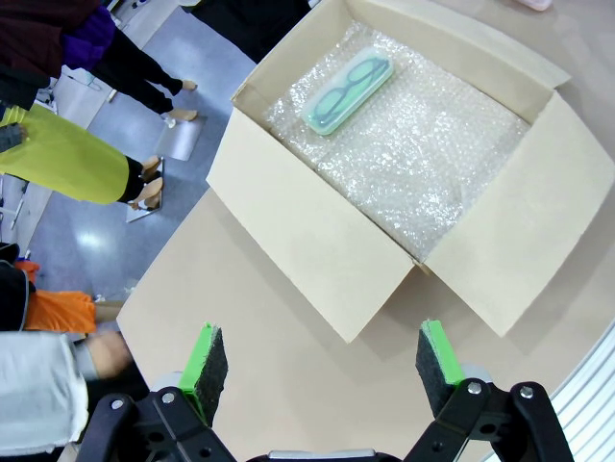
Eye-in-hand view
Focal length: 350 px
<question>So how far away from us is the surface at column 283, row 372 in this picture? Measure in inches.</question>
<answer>18.6 in</answer>
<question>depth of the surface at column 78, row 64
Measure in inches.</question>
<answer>48.0 in</answer>
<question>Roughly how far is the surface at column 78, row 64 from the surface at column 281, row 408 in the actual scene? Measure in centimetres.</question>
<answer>164.0 cm</answer>
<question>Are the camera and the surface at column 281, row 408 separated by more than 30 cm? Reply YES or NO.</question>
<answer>YES</answer>
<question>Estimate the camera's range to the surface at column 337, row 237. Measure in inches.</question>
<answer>15.2 in</answer>
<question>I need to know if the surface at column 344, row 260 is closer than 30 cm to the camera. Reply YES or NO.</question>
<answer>NO</answer>
